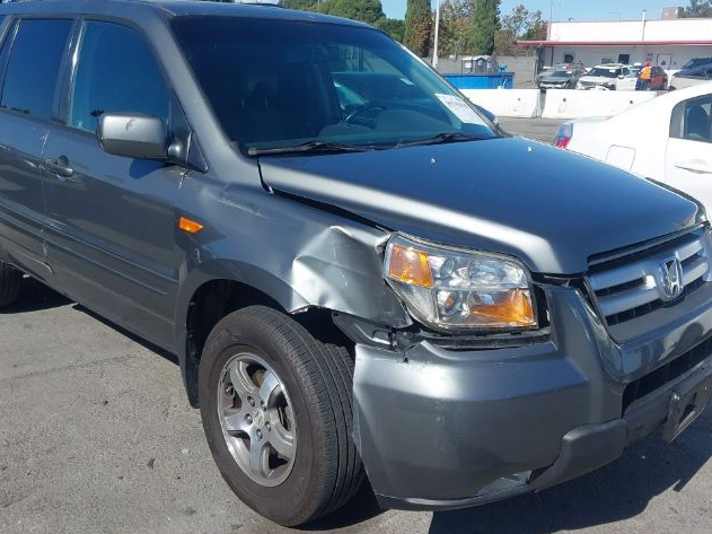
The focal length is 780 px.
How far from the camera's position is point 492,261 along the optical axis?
2495 mm

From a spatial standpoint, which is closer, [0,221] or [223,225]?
[223,225]

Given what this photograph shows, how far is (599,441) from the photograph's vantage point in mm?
2506

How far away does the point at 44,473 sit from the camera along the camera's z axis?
3.33 meters

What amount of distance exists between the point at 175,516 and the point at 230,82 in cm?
180

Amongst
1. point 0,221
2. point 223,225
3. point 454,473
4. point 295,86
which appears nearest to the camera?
point 454,473

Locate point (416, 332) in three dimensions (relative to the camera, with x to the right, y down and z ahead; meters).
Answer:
(0.19, 0.20, 2.46)

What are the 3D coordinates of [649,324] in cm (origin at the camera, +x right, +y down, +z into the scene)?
(101, 20, 274)

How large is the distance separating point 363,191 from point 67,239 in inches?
75.8

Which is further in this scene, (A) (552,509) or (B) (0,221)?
(B) (0,221)

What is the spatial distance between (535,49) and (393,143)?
230 feet

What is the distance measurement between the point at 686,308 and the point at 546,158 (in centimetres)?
89

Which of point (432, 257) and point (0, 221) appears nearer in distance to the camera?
point (432, 257)

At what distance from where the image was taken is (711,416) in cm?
407

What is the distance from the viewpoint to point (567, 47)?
221ft

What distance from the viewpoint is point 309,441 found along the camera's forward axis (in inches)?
104

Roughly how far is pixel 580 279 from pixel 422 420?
2.27 ft

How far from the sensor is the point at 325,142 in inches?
129

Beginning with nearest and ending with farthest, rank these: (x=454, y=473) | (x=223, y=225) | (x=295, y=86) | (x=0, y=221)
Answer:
(x=454, y=473) → (x=223, y=225) → (x=295, y=86) → (x=0, y=221)

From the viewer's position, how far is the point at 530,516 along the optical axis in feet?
10.3

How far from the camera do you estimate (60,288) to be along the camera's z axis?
13.9 feet

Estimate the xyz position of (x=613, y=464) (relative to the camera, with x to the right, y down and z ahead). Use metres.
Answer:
(1.13, 0.87, 3.52)

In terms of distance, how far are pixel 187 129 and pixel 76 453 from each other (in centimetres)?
155
